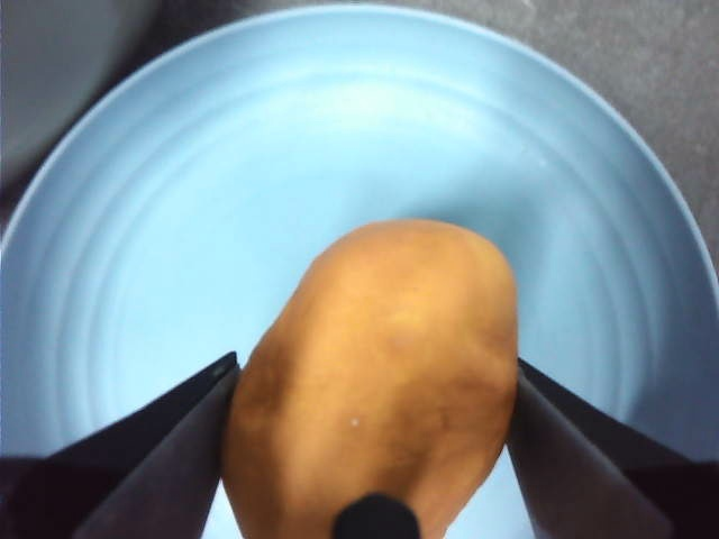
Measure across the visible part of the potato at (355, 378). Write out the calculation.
Actual size ≈ 6.0 cm
Opposite edges: (239, 378), (517, 378)
Size in the image = 517 − 239 = 278 px
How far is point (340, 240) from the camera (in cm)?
11.4
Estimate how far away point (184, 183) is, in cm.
15.9
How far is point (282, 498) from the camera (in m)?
0.088
